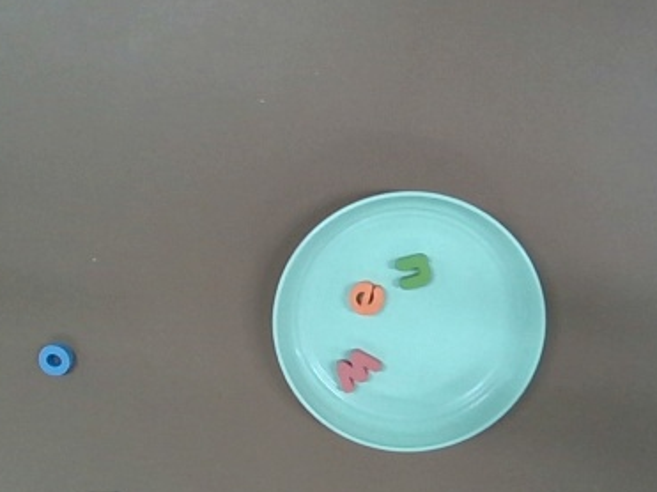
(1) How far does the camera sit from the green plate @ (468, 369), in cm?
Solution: 52.0 cm.
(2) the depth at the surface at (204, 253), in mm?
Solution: 524 mm.
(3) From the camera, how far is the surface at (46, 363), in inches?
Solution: 21.4 in.
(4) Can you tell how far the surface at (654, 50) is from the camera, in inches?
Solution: 18.5 in.
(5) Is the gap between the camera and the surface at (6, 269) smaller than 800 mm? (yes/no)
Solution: Yes.
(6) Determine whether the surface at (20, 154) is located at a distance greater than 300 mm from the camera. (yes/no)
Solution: Yes.
